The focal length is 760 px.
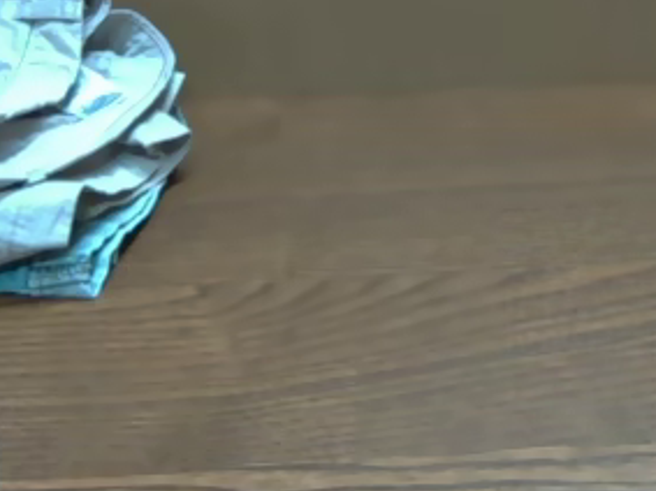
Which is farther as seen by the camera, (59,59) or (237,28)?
(237,28)

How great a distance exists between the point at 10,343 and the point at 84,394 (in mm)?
60

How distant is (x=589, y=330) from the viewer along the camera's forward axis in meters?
0.363

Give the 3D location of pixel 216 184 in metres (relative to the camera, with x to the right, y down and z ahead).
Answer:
(-0.073, -0.041, 0.502)

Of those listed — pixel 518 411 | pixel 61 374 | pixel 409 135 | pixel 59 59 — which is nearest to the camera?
pixel 518 411

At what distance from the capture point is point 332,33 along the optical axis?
0.585 meters

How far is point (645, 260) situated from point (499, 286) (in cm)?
8.4

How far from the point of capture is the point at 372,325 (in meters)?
0.377

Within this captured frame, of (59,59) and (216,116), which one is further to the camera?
(216,116)

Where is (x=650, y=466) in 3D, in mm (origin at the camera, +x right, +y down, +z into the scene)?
(126, 86, 296)

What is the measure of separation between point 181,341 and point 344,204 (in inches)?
5.71

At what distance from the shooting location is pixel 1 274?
40.4 cm

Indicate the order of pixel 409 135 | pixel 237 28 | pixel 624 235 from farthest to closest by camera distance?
pixel 237 28, pixel 409 135, pixel 624 235

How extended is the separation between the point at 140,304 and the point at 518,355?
193mm

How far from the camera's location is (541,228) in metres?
0.436

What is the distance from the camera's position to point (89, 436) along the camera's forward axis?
33.0 cm

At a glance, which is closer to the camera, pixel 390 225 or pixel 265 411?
pixel 265 411

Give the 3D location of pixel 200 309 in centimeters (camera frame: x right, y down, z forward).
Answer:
(-6.5, 3.2, 39.6)

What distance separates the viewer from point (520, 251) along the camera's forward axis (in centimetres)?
41.8

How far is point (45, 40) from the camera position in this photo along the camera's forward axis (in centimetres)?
47.6

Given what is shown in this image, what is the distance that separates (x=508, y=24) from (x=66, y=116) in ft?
1.114

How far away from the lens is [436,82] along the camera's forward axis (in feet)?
1.999

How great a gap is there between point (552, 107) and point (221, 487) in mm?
397
